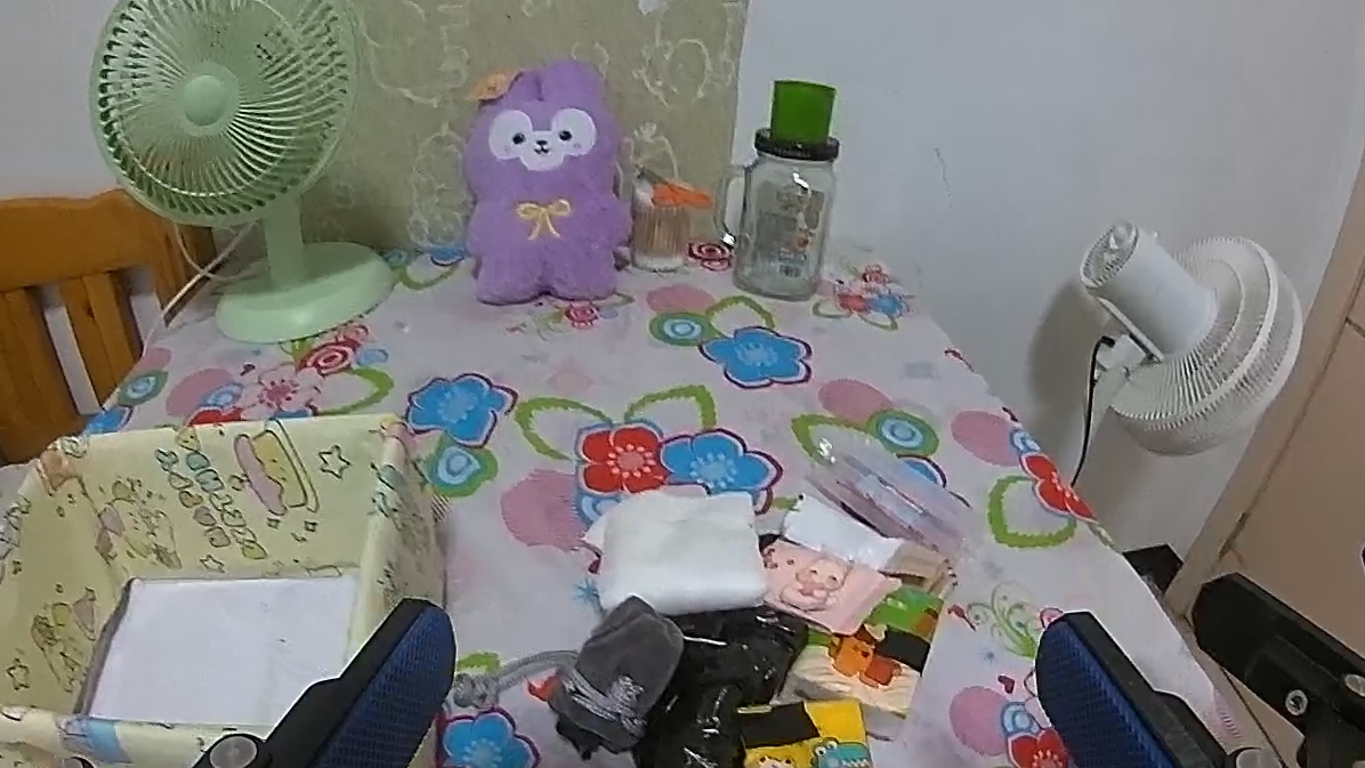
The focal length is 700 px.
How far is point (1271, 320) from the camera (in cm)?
59.1
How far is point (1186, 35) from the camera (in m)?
0.67
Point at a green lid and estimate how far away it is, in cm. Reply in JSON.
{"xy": [800, 105], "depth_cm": 53.0}
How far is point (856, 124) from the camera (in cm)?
68.2
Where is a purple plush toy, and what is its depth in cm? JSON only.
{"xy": [547, 224], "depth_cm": 53.8}
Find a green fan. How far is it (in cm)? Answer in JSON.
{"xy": [229, 54], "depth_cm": 32.0}
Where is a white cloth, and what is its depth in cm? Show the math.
Position in the image: (686, 554)
Edges: (601, 560), (757, 541)
Apparent size = √((757 - 601)² + (560 - 541)²) = 157 px
Physical size ≈ 7.1 cm
Depth = focal length × physical size / apparent size = 700 × 7.1 / 157 = 31.7 cm
